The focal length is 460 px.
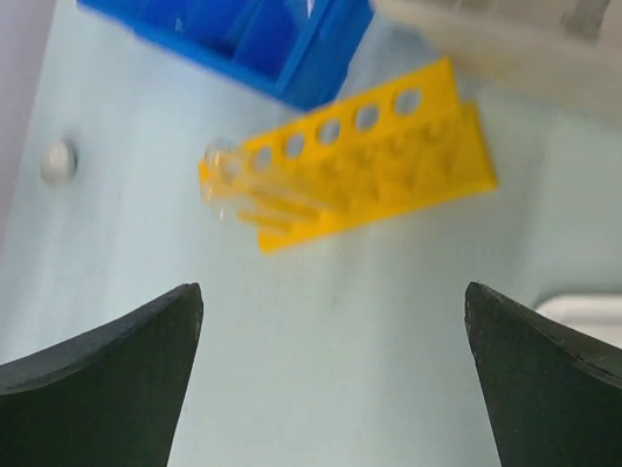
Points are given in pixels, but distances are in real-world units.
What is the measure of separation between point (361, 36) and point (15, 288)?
0.61m

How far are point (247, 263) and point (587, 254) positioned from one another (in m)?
0.32

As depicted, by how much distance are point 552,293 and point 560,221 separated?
0.06 metres

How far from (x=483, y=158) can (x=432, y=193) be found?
0.163 ft

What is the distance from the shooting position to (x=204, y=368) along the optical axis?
49.6 centimetres

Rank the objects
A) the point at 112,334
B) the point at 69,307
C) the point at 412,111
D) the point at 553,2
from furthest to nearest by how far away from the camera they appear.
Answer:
the point at 69,307 → the point at 553,2 → the point at 412,111 → the point at 112,334

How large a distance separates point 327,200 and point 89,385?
1.084ft

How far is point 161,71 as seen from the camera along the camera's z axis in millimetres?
591

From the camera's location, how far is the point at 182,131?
55.7 cm

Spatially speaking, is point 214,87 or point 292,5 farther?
point 214,87

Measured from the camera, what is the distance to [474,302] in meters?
0.14

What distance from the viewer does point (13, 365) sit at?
3.36 inches

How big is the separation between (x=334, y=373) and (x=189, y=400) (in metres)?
0.18

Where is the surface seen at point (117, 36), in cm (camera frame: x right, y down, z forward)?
(-26.7, -27.2, 64.7)

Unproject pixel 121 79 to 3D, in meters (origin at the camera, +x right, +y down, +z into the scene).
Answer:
(-0.255, -0.208, 0.630)

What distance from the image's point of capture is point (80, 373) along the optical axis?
0.08 meters

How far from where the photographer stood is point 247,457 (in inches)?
17.92

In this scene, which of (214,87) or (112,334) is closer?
(112,334)

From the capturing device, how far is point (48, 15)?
780 millimetres

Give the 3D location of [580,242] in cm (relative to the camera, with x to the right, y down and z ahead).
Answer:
(20.3, 0.7, 33.2)

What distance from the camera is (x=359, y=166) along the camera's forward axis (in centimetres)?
41.2

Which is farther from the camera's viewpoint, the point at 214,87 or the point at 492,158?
the point at 214,87

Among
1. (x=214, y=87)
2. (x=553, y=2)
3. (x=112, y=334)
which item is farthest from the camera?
(x=214, y=87)
